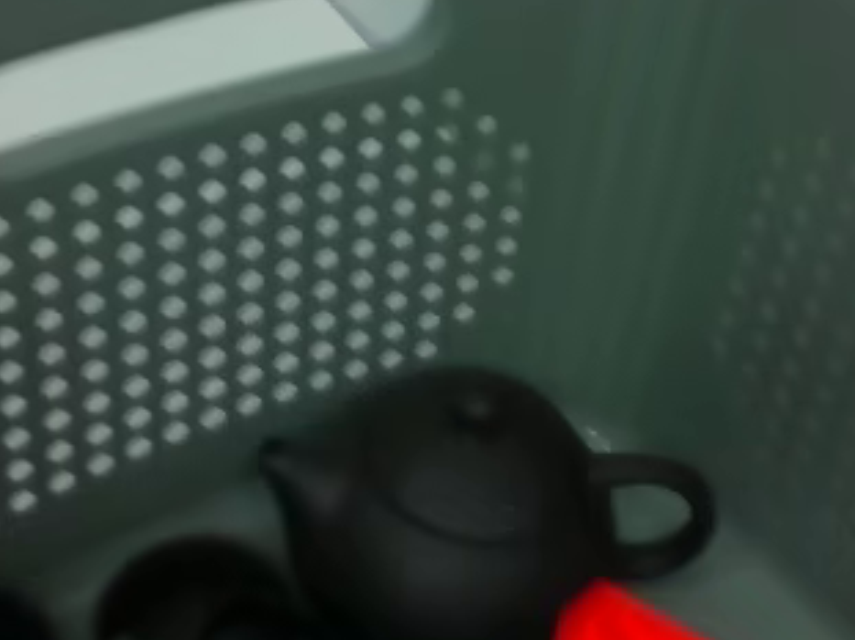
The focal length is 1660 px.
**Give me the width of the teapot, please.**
0.084 meters, roughly.

